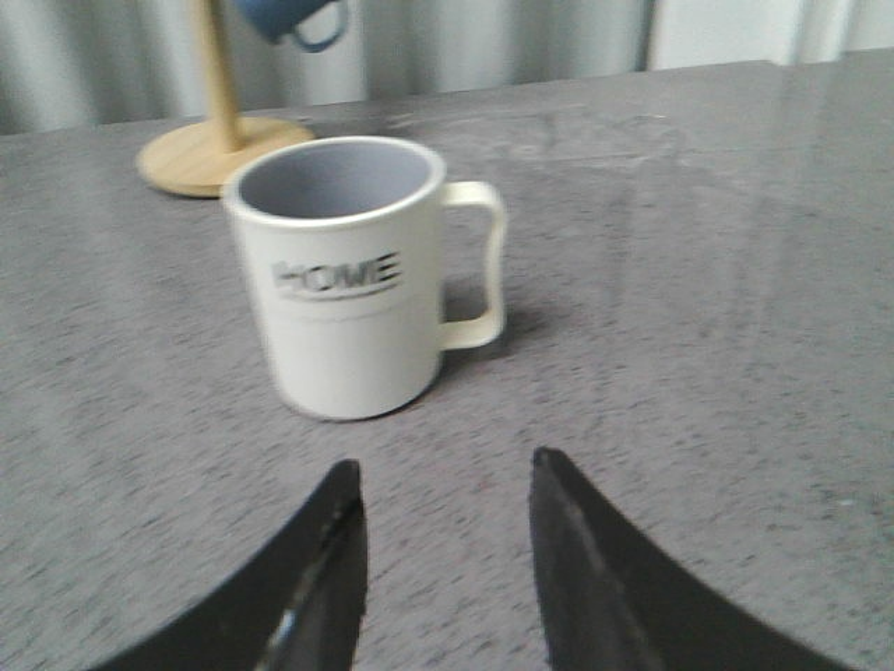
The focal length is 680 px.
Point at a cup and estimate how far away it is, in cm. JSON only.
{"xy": [377, 229], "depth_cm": 23.3}
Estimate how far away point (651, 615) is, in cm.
7.0
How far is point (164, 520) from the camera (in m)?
0.248
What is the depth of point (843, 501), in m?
0.236
